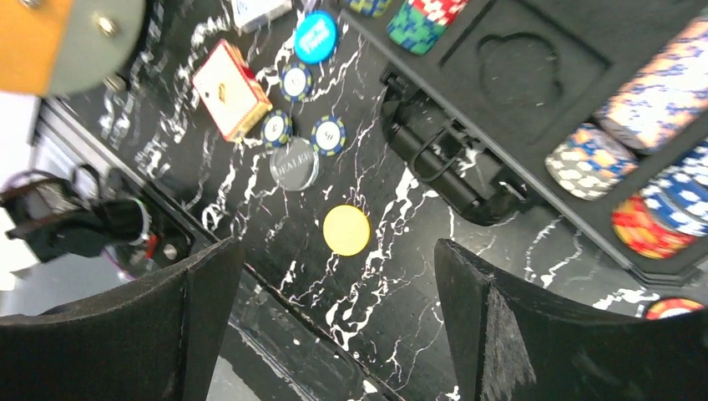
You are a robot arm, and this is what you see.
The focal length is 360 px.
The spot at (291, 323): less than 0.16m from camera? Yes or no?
no
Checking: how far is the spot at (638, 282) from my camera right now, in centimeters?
26.2cm
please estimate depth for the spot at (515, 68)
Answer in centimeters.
26.2cm
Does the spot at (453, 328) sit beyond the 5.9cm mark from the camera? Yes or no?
yes
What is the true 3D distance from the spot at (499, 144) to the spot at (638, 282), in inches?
5.8in
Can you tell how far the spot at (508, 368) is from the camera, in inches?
3.2in
